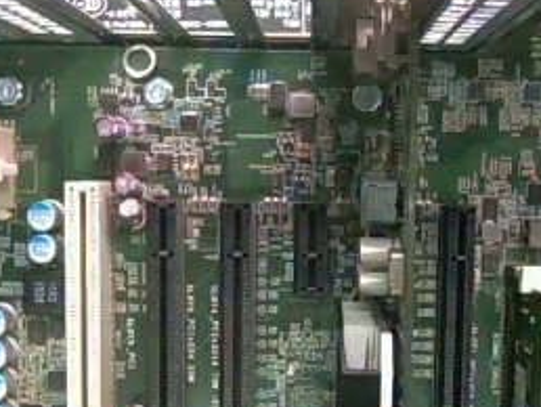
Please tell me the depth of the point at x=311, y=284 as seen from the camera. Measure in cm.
about 23.3 centimeters

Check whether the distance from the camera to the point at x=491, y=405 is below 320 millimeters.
yes

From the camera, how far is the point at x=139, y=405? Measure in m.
about 0.237 meters

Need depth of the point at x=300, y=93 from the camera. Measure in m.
about 0.233 meters

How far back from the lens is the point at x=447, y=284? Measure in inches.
about 9.1 inches

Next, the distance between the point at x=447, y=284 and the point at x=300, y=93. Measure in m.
about 0.068 meters

